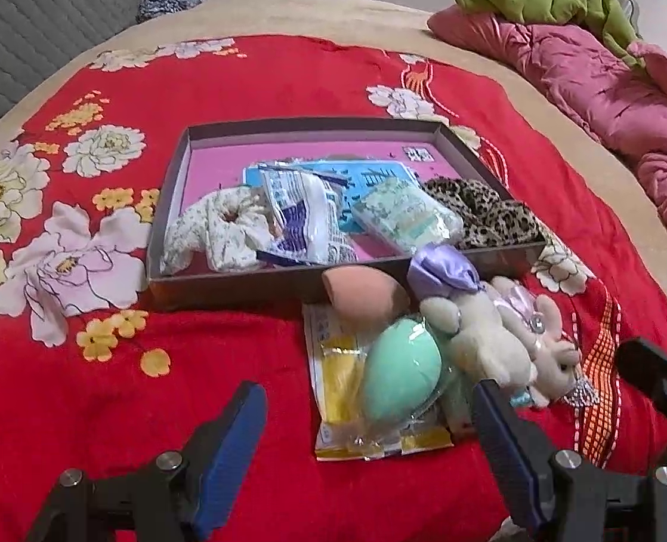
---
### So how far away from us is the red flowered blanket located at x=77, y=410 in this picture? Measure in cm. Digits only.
16.9

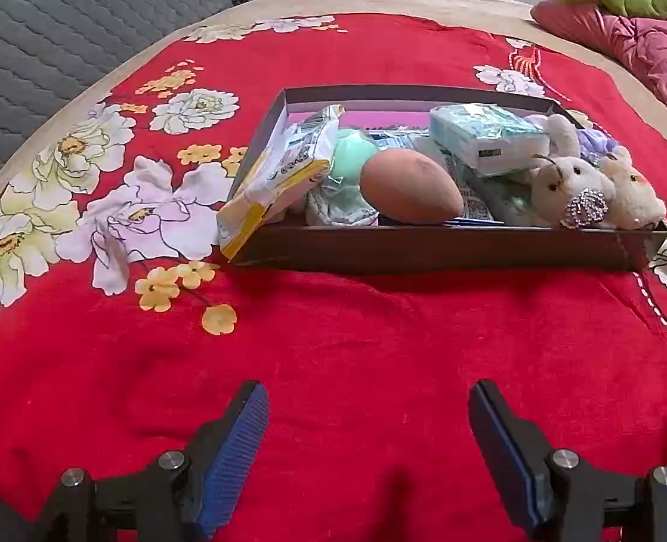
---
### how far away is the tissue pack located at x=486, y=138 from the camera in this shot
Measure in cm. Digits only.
17.6

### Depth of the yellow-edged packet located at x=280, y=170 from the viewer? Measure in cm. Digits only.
16.6

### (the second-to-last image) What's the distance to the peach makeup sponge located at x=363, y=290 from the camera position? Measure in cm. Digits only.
20.6

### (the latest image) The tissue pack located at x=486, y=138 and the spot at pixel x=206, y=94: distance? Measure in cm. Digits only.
34.2

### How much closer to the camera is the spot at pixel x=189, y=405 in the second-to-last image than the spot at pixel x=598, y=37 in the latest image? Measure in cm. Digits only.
47.9

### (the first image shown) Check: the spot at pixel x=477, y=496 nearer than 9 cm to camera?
No

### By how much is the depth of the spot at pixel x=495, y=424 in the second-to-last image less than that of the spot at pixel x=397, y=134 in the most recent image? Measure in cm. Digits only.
16.3

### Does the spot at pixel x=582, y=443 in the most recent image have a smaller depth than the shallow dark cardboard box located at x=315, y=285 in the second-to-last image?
Yes

